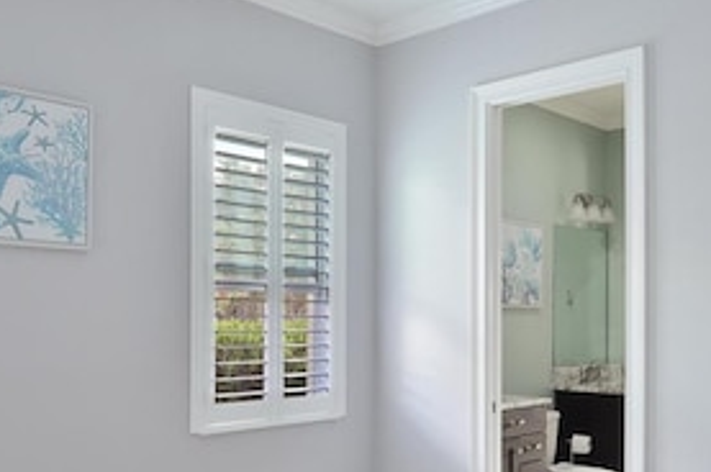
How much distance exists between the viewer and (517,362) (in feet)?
18.1

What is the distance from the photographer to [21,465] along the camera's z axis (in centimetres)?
306

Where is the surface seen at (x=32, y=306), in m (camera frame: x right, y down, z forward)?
(-1.20, 0.27, 3.14)

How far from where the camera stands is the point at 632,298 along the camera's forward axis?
3442mm

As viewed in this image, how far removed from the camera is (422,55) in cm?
441

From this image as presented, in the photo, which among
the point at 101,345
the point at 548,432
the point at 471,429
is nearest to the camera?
the point at 101,345

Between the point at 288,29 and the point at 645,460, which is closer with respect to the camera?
the point at 645,460

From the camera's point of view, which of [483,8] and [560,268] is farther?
[560,268]

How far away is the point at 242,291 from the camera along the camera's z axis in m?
3.83

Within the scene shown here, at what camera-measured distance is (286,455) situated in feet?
13.0

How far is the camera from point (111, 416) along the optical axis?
3334 mm

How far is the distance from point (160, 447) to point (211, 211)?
1.04 m

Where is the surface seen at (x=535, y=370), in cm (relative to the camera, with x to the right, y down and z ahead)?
(124, 93, 568)

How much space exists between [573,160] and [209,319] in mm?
3466

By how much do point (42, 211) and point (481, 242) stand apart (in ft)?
6.50

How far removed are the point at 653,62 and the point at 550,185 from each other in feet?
8.12

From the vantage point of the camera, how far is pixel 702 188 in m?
3.30

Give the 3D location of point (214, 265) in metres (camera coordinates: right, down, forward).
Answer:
(-0.62, 0.14, 3.71)

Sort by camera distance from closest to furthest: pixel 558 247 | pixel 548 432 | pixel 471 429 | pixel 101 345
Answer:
pixel 101 345 → pixel 471 429 → pixel 548 432 → pixel 558 247

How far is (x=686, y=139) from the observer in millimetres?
3361

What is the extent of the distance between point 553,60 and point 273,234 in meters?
1.50

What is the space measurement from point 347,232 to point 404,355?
702mm

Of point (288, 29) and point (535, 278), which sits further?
point (535, 278)
